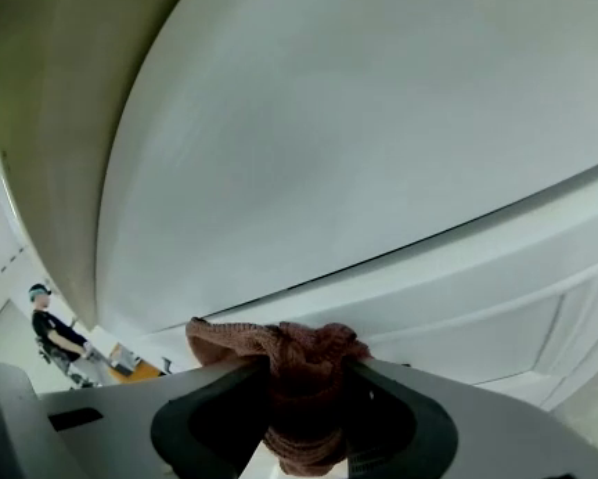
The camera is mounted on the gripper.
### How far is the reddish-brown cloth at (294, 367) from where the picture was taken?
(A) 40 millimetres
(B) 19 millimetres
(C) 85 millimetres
(C) 85 millimetres

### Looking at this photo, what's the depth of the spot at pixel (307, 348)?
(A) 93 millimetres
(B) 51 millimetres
(A) 93 millimetres

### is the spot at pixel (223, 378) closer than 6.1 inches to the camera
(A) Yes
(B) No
(A) Yes

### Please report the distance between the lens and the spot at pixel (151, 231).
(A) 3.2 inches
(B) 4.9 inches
(A) 3.2 inches

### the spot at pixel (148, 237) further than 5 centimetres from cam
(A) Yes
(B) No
(A) Yes

